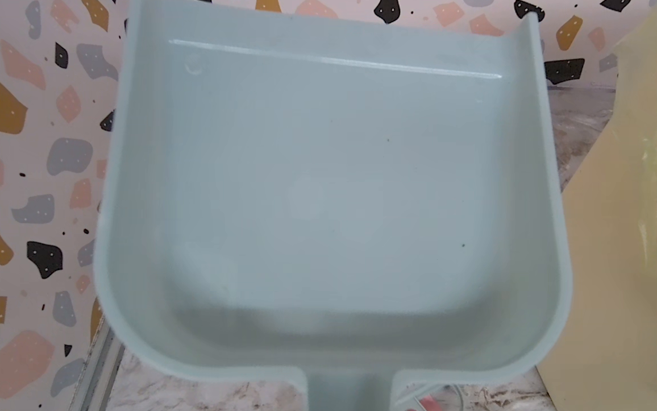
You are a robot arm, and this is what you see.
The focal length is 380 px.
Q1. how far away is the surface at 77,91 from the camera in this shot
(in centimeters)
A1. 42.4 centimeters

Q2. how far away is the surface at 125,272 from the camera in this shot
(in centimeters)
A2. 9.4 centimeters

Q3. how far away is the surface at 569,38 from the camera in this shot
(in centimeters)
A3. 51.7 centimeters

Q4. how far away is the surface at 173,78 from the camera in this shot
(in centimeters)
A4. 12.8 centimeters

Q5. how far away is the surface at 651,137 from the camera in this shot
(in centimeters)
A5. 18.5 centimeters

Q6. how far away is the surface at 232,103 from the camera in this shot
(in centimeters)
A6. 12.9 centimeters

